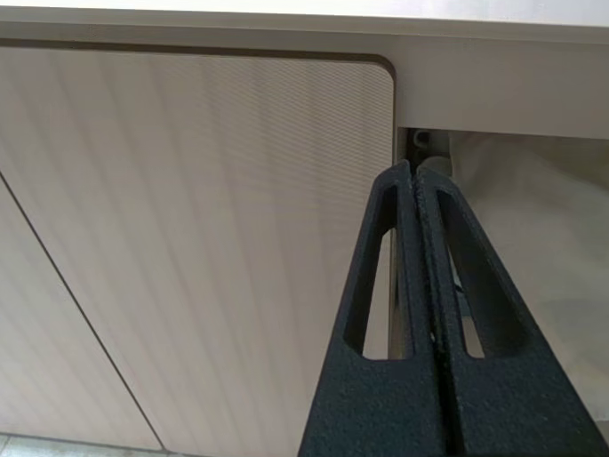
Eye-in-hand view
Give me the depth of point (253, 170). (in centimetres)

around 55.9 centimetres

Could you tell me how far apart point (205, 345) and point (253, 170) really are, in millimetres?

around 338 millimetres

